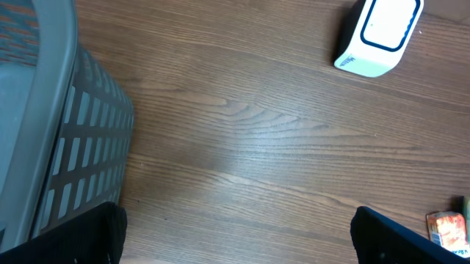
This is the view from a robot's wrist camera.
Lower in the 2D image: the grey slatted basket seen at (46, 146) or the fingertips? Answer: the fingertips
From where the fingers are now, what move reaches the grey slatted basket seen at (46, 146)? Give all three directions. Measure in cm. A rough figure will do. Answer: left: 11 cm, up: 1 cm, forward: 5 cm
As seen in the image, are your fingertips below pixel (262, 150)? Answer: yes
